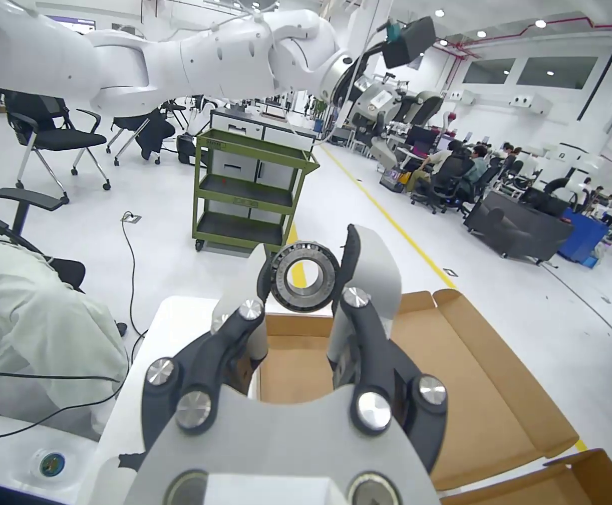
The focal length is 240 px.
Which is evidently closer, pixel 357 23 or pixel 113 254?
pixel 113 254

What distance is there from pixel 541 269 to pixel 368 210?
2.605m

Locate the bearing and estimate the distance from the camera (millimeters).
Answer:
(304,301), 119 millimeters

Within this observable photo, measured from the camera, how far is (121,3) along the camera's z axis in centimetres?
445.0

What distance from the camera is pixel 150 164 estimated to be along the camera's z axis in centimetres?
261.5

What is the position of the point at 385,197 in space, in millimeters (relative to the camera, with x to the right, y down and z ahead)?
(1262, -880, 3881)

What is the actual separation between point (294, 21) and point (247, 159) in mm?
1417

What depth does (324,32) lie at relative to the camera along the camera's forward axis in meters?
0.333

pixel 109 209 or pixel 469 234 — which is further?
pixel 469 234

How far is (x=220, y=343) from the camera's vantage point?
0.075 m

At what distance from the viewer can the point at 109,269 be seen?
51.64 inches

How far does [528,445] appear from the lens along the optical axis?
1.140 ft

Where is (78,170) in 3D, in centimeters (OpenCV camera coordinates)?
(-220.0, -78.9, 209.0)

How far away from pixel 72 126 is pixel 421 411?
2672 millimetres

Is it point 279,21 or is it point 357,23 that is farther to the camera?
point 357,23

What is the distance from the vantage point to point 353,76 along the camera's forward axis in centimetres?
31.4

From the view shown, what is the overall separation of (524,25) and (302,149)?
21.301 ft

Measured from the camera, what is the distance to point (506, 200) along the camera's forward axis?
3184 mm
